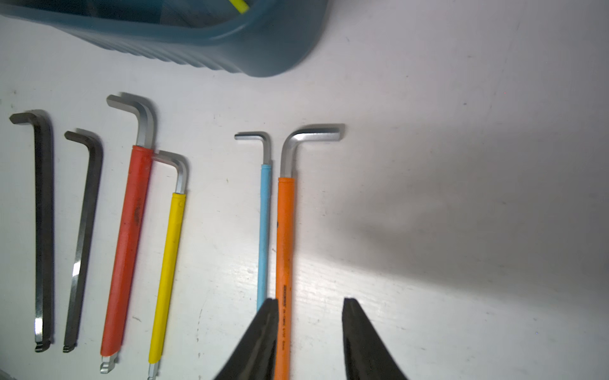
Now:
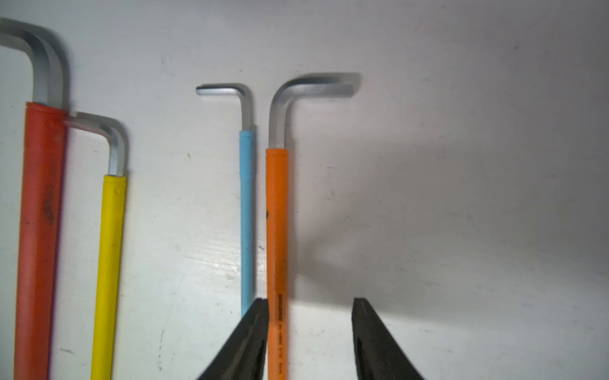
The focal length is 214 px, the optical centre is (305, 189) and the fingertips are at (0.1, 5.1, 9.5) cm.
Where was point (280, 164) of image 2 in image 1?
[288, 188]
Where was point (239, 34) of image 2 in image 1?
[264, 99]
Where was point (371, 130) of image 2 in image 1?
[355, 165]
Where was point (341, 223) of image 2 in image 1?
[332, 234]
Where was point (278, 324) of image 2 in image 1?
[283, 309]
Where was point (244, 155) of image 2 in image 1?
[263, 181]
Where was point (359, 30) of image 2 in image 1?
[345, 94]
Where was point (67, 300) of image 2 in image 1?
[140, 280]
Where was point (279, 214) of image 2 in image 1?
[286, 224]
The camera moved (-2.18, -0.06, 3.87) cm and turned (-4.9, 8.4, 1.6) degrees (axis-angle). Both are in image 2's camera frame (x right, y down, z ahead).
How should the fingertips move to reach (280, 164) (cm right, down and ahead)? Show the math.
Same point in image 1: (288, 188)
Lens distortion: small
Without the rotation = (288, 188) rotated by (4.9, -8.4, -1.6) degrees = (255, 170)
Disparity in x = 255 − 280 = -25 px
Pixels from centre = 255 − 305 = -50 px
Depth = (focal length × move right − pixels from centre × move ahead) ÷ disparity = (214 × (-2.18) − (-50) × 3.87) ÷ (-25) = (-466.52 − (-193.5)) ÷ (-25) = -273.02 ÷ (-25) = 10.9 cm
Right of the camera = (x − centre x) × depth ÷ focal length = (280 − 305) × 10.9 ÷ 214 = -1.3 cm
Down from the camera = (y − centre y) × depth ÷ focal length = (164 − 189) × 10.9 ÷ 214 = -1.3 cm
Offset = (right, down, depth) − fingertips = (-1.3, -1.3, 10.9) − (0.1, 5.1, 9.5) = (-1.4, -6.4, 1.4) cm
Between the fingers? no
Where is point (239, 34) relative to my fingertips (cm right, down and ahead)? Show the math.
Same point in image 1: (264, 99)
Lens distortion: small
Without the rotation = (264, 99) rotated by (4.9, -8.4, -1.6) degrees = (225, 74)
Disparity in y = 74 − 34 = 40 px
Pixels from centre = 74 − 189 = -115 px
Depth = (focal length × move down − pixels from centre × move ahead) ÷ disparity = (214 × (-0.06) − (-115) × 3.87) ÷ 40 = (-12.84 − (-445.05)) ÷ 40 = 432.21 ÷ 40 = 10.8 cm
Right of the camera ≈ -3.4 cm
Down from the camera ≈ -7.3 cm
Offset = (right, down, depth) − fingertips = (-3.4, -7.3, 10.8) − (0.1, 5.1, 9.5) = (-3.5, -12.4, 1.3) cm
Between the fingers? no
